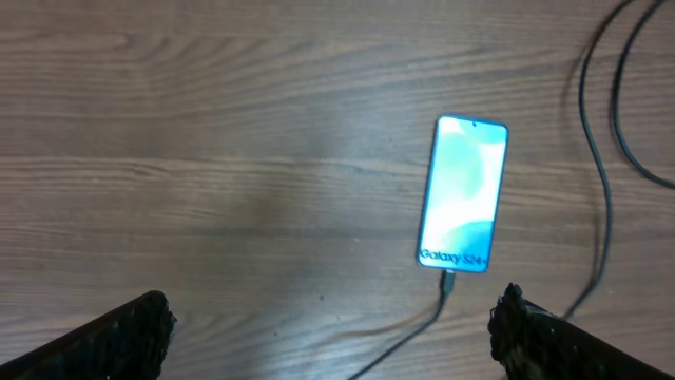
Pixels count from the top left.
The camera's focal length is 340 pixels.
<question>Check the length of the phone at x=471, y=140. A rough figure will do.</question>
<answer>157 mm</answer>
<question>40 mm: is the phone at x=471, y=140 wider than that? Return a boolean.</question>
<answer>true</answer>
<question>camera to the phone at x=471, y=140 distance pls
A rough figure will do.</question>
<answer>354 mm</answer>
